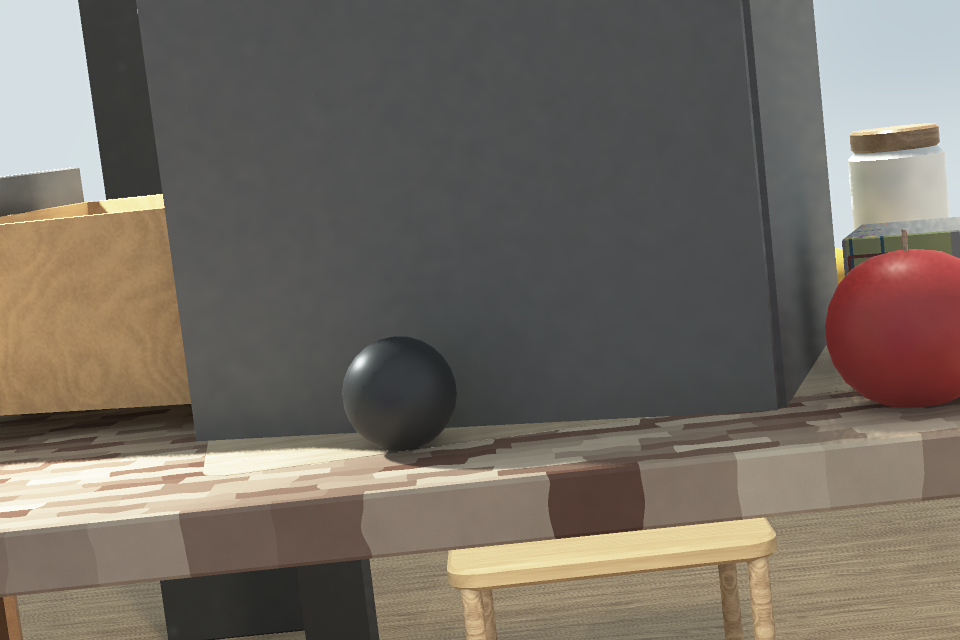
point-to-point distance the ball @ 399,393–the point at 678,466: 5.7 in
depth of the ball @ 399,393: 32.2 in
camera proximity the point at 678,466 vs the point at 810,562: The point at 678,466
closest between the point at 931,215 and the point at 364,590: The point at 931,215
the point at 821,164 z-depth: 41.9 in
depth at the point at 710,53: 32.5 in
